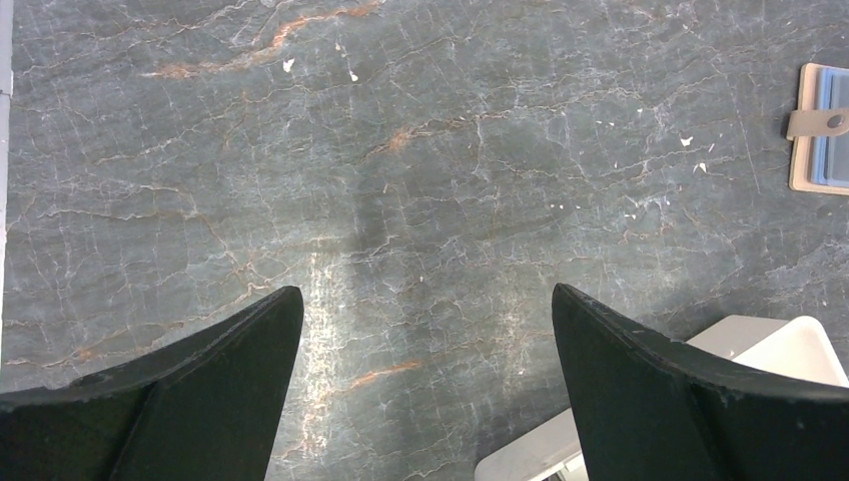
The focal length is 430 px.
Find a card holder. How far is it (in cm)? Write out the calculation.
Position in the image: (818, 125)
Edges: (817, 64), (817, 191)
Span in the image = 191 - 64 = 127 px
Actual span ≈ 10.4 cm
Depth = focal length * actual span / span in the image = 430 * 10.4 / 127 = 35.2 cm
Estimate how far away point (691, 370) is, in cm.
7.7
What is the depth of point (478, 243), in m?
0.330
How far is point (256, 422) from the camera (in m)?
0.109
